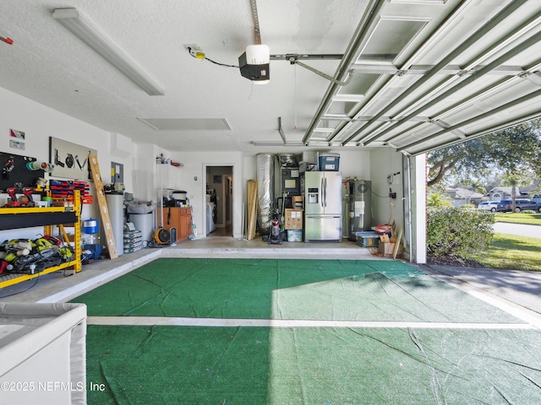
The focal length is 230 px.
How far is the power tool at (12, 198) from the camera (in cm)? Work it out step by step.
Edge pixels: (12, 186), (12, 206)
Real size parallel to the image plane ~ 27.6 cm
Size in pixels = 206 - 186 = 20 px
Distance from the camera = focal length * real size / size in pixels = 230 * 27.6 / 20 = 317.4 cm
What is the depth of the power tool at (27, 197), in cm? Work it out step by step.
Edge pixels: (28, 187), (28, 206)
Real size parallel to the image plane ~ 28.7 cm
Size in pixels = 206 - 187 = 19 px
Distance from the camera = focal length * real size / size in pixels = 230 * 28.7 / 19 = 347.4 cm
